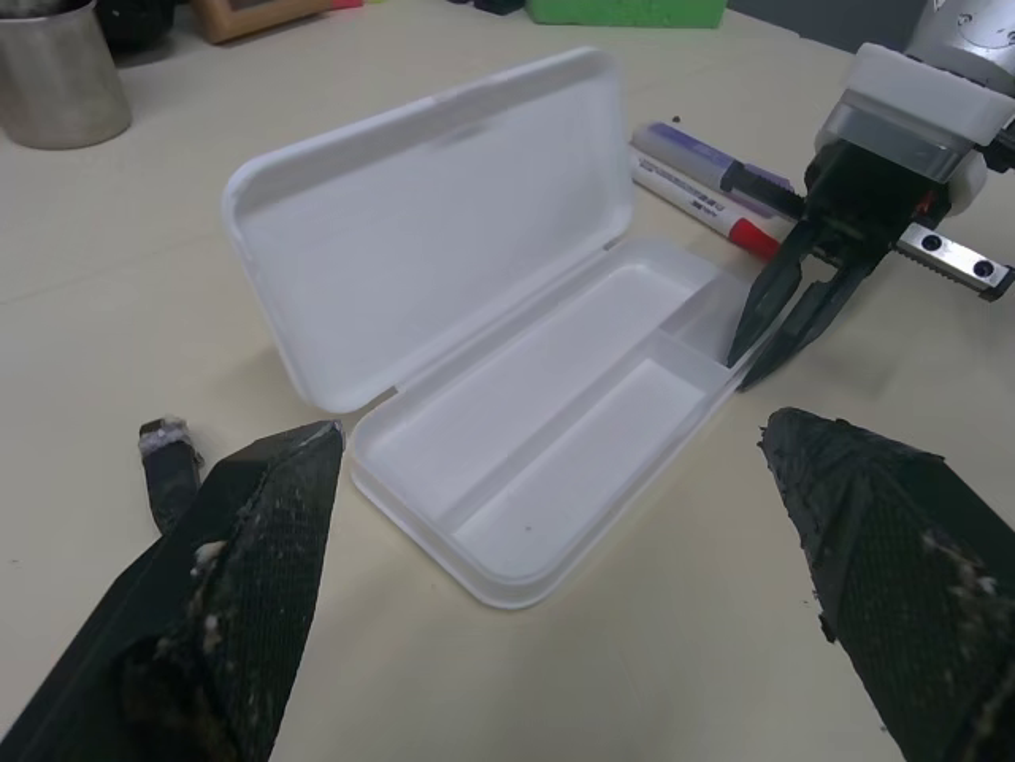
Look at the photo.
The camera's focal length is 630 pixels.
The photo places the lid at <389, 234> at a depth of twenty-four centimetres.
In reality, the lid at <389, 234> is ten centimetres wide.
